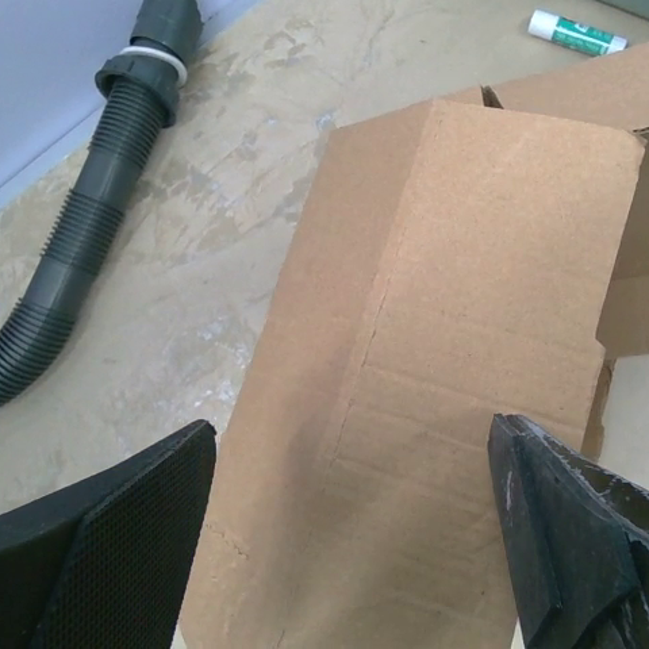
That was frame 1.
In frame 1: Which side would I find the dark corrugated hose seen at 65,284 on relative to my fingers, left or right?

Going by the photo, left.

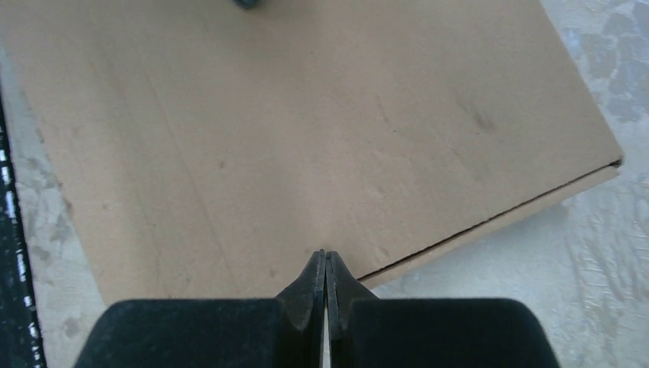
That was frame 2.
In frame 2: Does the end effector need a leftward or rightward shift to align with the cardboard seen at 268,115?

left

